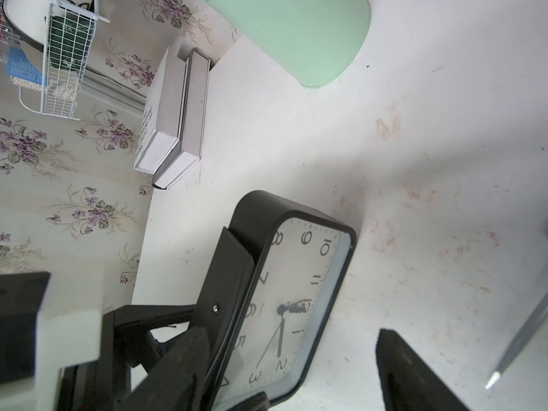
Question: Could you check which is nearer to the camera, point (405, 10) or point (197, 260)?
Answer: Point (405, 10).

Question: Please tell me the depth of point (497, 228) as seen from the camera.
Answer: Around 13.8 cm.

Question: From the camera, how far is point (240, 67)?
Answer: Around 46.2 cm.

